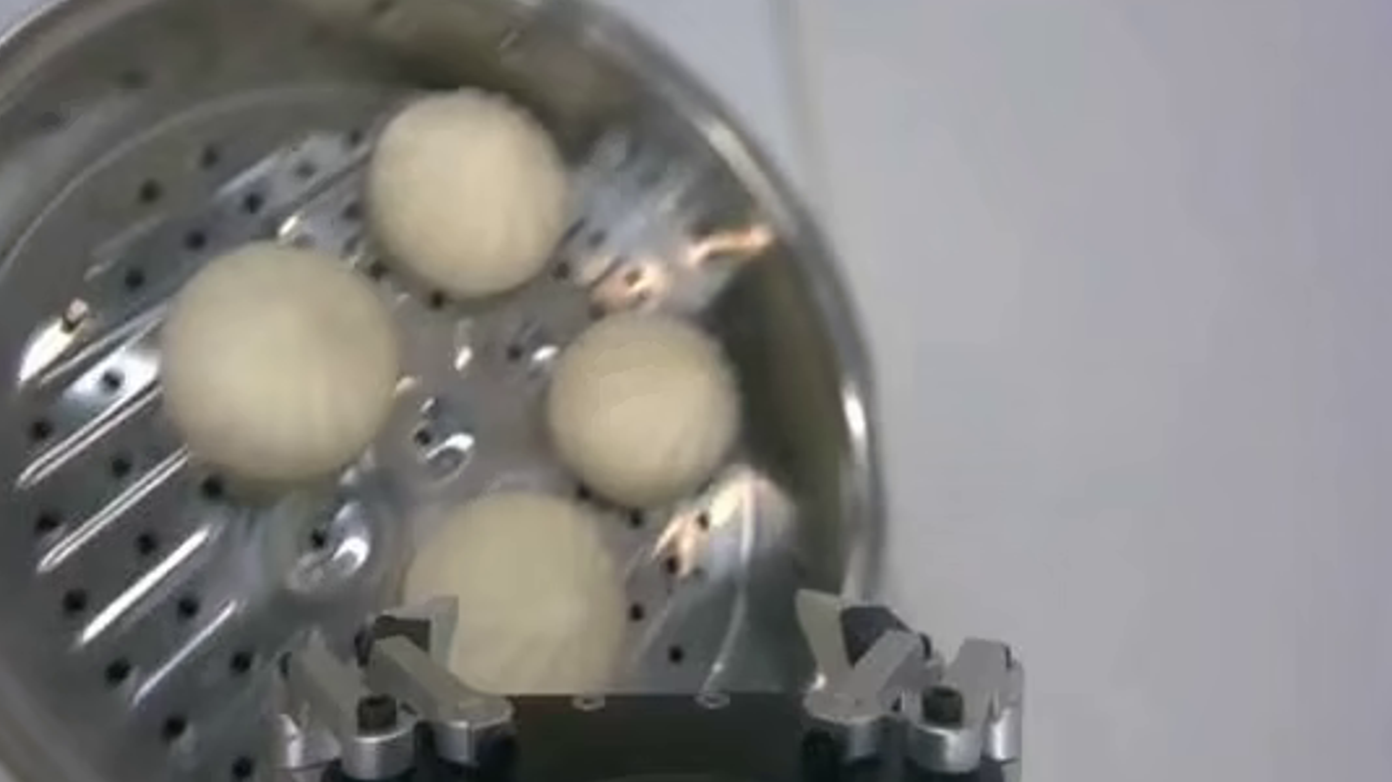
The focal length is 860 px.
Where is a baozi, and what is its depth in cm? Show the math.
Location: (277, 361)
Endpoints: (162, 363), (400, 363)
Size in the image = 400 − 162 = 238 px
Real size ≈ 6.9 cm
Depth = focal length × real size ÷ size in the image = 860 × 6.9 ÷ 238 = 24.9 cm
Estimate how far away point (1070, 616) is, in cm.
44.8
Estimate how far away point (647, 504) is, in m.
0.315
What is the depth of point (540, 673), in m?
0.257
